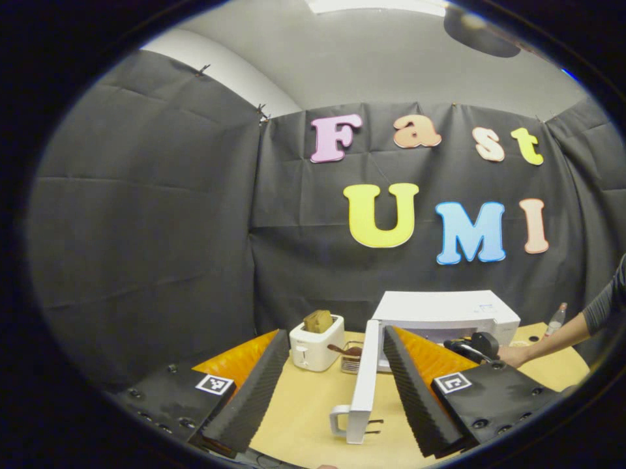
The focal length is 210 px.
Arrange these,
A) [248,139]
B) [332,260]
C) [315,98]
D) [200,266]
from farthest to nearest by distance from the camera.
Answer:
[315,98] → [248,139] → [332,260] → [200,266]

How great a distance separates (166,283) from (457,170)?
145.0 cm

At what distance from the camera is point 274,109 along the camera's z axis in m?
2.16

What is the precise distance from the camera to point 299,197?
107.3cm

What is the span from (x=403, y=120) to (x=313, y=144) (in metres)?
0.57

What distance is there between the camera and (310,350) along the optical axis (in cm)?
57.1

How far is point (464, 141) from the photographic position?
2.716 ft

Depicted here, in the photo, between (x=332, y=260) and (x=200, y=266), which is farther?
(x=332, y=260)

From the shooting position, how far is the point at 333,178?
105.1 centimetres

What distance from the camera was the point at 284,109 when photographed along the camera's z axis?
233.4 centimetres

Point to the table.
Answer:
(310, 417)

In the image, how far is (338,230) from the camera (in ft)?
3.21

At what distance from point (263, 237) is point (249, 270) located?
208mm

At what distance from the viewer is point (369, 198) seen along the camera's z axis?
970 millimetres

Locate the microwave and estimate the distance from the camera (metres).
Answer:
(447, 311), 0.491 metres

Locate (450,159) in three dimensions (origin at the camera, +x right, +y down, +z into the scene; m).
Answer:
(0.705, -0.456, 0.855)

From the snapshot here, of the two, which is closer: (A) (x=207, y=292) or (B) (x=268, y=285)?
(A) (x=207, y=292)

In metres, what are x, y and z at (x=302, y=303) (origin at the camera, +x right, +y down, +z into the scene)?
(-0.060, 0.388, 0.989)

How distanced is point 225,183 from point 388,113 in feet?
3.42
